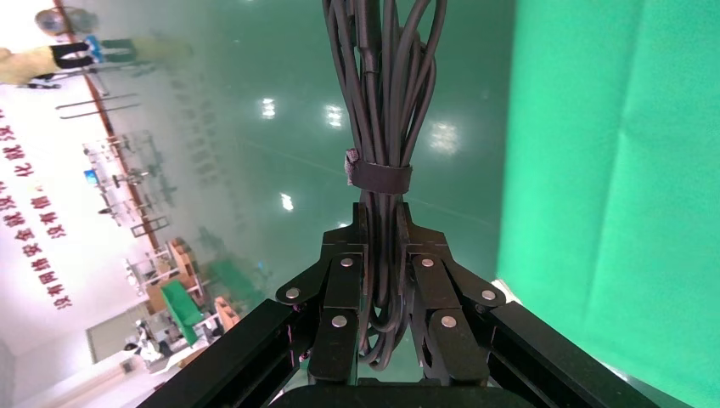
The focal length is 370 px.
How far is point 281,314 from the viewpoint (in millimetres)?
100

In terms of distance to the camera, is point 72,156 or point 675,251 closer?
point 675,251

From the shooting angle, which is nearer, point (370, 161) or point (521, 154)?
point (370, 161)

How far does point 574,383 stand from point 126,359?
5.839m

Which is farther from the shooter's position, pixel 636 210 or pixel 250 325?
pixel 636 210

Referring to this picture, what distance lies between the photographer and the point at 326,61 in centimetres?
62.3

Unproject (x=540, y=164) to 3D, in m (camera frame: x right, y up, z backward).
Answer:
(0.204, 0.050, -0.418)

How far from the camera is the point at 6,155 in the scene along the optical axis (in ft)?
12.816

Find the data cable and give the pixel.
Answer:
[379, 127]

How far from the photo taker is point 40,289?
4477 mm

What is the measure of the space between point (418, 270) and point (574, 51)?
344mm

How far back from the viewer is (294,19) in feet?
2.105

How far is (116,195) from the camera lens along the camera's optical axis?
436.1 centimetres

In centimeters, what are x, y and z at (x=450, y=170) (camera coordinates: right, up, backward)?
(12.4, 5.2, -51.0)

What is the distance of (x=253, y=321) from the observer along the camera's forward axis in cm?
9.8

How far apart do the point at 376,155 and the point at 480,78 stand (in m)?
0.343

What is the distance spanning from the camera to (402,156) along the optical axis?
0.144 m
